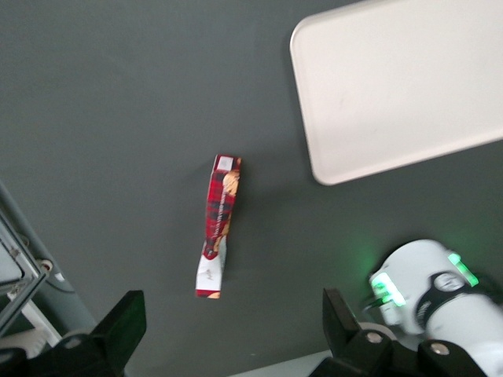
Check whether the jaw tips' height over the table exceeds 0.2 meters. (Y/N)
Y
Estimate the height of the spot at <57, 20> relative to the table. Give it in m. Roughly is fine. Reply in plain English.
It's 0.00 meters up.
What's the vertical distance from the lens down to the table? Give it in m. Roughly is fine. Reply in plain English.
It's 0.50 meters up.
